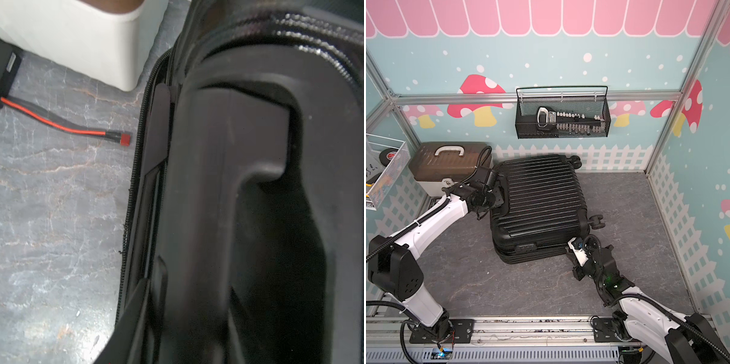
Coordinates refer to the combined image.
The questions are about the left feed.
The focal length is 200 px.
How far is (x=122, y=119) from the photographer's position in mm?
260

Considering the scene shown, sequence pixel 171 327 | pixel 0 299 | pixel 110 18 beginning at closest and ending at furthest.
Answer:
1. pixel 171 327
2. pixel 110 18
3. pixel 0 299

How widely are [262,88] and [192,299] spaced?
0.07 meters

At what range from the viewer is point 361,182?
0.225 feet

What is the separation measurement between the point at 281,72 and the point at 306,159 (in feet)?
0.09

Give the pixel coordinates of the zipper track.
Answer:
(135, 176)

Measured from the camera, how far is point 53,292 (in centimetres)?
22.9

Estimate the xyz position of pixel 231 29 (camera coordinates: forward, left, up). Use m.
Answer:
(0.067, -0.016, 0.047)

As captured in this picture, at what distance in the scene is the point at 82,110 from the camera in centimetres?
25.1

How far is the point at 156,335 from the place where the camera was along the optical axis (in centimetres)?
6.4

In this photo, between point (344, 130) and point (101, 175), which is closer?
point (344, 130)

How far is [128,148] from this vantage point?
0.850 feet

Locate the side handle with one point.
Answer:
[205, 195]

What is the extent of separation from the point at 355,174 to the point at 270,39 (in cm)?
5.0

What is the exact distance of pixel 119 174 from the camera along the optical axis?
25.4 centimetres

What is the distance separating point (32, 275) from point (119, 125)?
189 millimetres

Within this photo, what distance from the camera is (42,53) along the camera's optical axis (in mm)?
227

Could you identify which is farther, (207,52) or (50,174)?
(50,174)

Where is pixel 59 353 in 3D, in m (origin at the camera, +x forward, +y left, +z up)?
(0.226, 0.135, -0.176)
